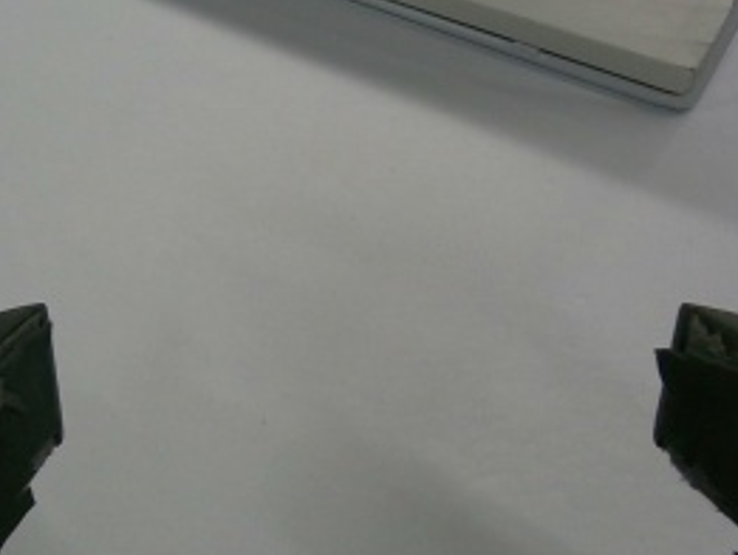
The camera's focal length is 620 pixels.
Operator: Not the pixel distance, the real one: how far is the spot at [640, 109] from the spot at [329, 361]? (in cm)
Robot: 14.5
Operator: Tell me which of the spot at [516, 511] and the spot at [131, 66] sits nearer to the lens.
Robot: spot at [516, 511]
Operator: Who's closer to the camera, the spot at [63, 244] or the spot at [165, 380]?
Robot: spot at [165, 380]
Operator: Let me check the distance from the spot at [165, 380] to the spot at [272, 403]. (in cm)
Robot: 2.9
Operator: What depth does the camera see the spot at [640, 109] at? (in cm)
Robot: 22.2
